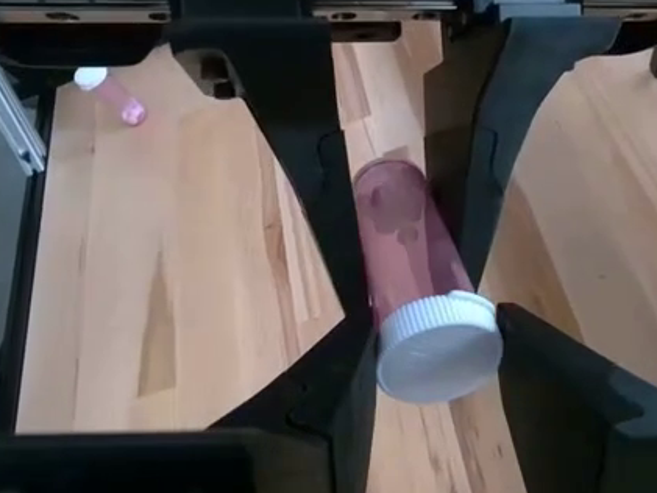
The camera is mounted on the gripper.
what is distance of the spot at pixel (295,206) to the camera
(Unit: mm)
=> 390 mm.
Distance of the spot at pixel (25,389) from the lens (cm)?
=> 40.9 cm.
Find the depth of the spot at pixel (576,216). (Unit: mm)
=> 310 mm.
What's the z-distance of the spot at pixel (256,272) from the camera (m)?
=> 0.379 m.
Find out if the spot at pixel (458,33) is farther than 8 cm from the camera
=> Yes.
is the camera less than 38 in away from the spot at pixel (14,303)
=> Yes.
